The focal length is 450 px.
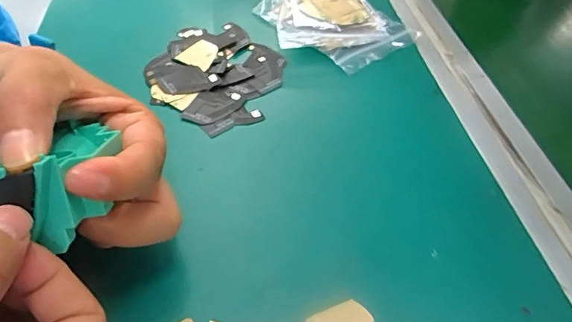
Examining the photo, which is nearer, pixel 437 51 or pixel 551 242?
pixel 551 242

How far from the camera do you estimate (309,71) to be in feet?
1.096

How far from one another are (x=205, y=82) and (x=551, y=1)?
1.618 ft

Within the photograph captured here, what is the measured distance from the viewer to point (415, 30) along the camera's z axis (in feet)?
1.200

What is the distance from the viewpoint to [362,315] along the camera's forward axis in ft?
0.675

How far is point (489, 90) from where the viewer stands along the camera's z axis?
322 millimetres

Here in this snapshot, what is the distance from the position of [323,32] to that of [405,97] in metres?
0.078

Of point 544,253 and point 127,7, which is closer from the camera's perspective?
point 544,253

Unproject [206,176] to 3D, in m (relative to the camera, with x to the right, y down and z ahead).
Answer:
(-0.048, 0.009, 0.268)

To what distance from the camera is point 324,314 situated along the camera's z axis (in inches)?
8.13

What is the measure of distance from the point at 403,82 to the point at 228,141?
5.11 inches

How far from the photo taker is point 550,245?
235 mm

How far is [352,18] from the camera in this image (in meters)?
0.345

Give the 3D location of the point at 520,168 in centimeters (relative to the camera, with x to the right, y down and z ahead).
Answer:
(13.4, 0.4, 27.4)

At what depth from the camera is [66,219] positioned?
15.4 centimetres

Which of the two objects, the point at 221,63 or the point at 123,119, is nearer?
the point at 123,119

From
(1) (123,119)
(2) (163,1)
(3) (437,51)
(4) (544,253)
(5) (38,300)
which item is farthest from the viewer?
(2) (163,1)

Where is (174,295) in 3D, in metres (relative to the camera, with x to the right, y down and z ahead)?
(-0.053, 0.063, 0.209)

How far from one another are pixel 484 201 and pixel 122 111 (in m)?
0.194

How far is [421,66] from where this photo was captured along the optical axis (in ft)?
1.102

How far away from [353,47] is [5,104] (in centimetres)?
24.4

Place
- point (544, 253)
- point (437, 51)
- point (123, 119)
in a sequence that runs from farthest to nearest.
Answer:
point (437, 51), point (544, 253), point (123, 119)

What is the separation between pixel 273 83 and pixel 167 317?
17.7 cm
